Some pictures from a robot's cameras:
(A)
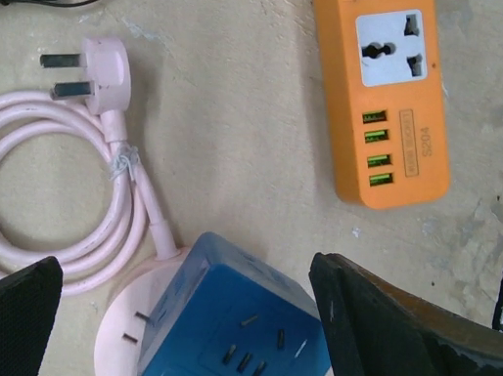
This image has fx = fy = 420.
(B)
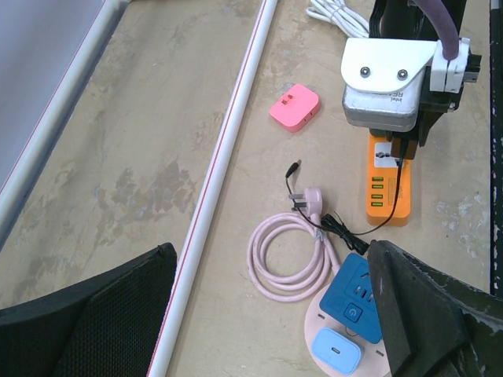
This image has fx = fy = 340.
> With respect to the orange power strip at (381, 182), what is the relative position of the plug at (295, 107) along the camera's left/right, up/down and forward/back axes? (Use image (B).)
99 mm left, 109 mm up and 92 mm forward.
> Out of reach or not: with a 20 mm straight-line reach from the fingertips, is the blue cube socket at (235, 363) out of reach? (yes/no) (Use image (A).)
Yes.
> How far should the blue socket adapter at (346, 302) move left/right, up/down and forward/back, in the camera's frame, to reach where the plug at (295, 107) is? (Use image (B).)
44 mm left, 216 mm up and 189 mm forward.
